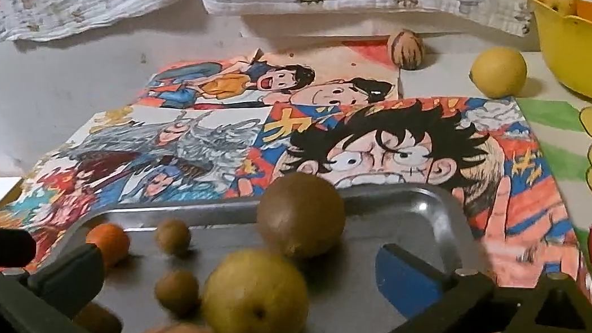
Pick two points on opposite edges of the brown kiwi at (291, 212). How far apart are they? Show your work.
True size ≈ 5.7 cm
Edges: (259, 201), (342, 230)
Size in pixels = sqrt((342 - 259)^2 + (230 - 201)^2) = 88 px
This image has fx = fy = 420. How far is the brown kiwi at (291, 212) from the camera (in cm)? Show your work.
Distance = focal length * true size / size in pixels = 420 * 5.7 / 88 = 27.2 cm
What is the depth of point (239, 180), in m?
0.372
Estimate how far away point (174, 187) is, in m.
0.380
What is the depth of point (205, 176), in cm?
38.5
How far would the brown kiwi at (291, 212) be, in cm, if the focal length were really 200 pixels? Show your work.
Distance = focal length * true size / size in pixels = 200 * 5.7 / 88 = 13.0 cm
